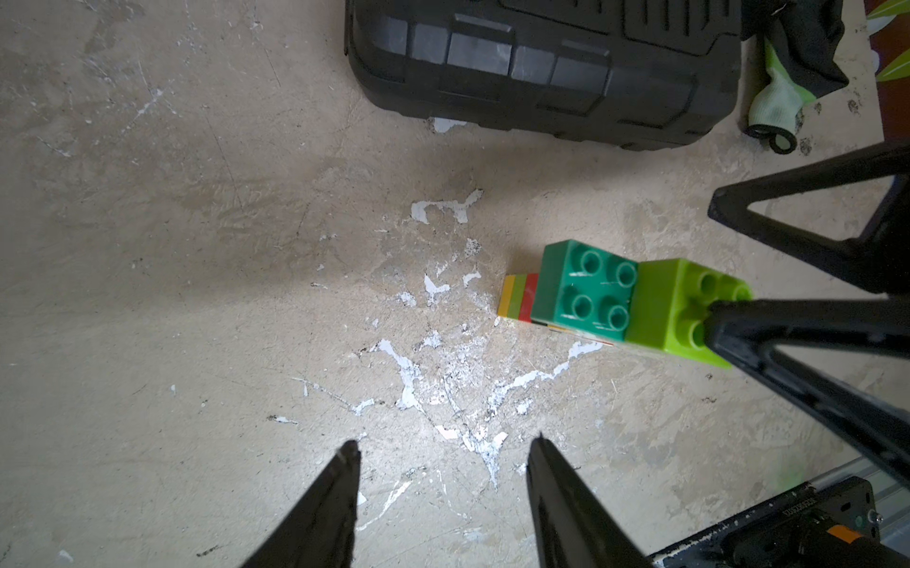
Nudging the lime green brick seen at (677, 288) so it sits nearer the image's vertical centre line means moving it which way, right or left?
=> Left
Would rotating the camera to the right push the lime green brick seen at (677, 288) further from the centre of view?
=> No
